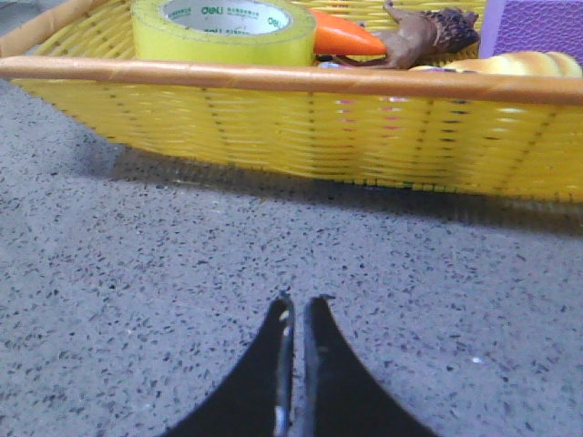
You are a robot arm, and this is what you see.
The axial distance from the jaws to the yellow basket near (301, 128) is 0.09 m.
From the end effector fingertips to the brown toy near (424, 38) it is 0.29 m.
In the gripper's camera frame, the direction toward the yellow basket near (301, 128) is up.
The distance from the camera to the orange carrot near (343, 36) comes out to 0.32 m.
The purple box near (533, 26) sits 0.29 m from the camera.
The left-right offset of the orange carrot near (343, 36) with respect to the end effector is 0.04 m right.
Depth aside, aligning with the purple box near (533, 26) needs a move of 0.16 m right and 0.08 m up.
